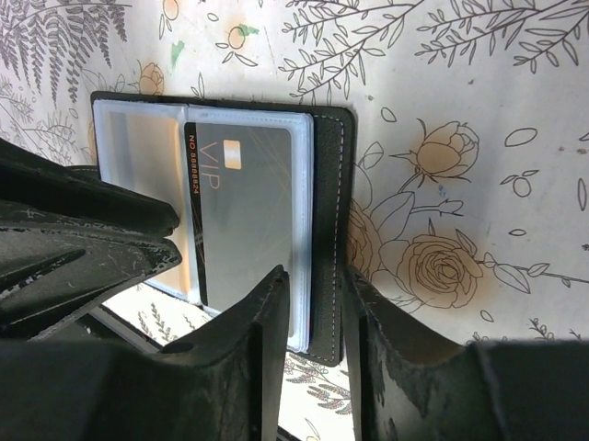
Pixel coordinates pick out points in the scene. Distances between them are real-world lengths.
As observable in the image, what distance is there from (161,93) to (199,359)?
0.499ft

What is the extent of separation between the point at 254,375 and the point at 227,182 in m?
0.11

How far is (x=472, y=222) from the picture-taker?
0.12 meters

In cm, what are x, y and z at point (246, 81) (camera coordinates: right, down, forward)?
(-1.9, -5.4, 15.7)

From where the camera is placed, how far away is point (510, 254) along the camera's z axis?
115 mm

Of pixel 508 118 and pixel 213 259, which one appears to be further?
pixel 213 259

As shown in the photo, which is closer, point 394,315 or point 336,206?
point 394,315

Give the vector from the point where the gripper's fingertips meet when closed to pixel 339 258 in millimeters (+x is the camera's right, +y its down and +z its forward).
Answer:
(9, -5, 2)

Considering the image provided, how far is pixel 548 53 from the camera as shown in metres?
0.10

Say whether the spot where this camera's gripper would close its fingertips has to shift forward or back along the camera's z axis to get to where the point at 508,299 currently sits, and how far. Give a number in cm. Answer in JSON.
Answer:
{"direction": "back", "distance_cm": 3.0}

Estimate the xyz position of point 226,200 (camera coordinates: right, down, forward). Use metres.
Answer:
(-0.028, -0.008, 0.171)

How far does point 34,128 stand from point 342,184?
0.23 m

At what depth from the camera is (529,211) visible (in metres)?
0.11

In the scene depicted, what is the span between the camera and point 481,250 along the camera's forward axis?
11.9 cm

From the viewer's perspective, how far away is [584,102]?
0.312 ft

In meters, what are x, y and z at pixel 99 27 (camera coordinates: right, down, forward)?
(-0.096, -0.096, 0.202)

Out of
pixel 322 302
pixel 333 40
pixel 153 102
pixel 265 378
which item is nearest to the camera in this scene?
pixel 265 378

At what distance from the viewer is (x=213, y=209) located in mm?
178

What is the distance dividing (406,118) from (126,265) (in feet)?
0.39

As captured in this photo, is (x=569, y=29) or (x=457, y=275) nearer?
(x=569, y=29)

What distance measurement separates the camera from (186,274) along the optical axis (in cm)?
20.4

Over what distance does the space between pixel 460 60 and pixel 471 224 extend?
4.8 cm

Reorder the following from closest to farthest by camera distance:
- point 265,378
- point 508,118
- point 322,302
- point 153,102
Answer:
point 265,378
point 508,118
point 322,302
point 153,102

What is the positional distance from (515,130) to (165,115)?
5.56 inches

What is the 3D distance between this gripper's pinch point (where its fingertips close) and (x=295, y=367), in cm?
6.0

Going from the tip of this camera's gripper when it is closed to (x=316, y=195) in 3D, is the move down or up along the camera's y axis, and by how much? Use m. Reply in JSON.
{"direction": "up", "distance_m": 0.029}

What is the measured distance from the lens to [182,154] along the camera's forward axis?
18.0 cm
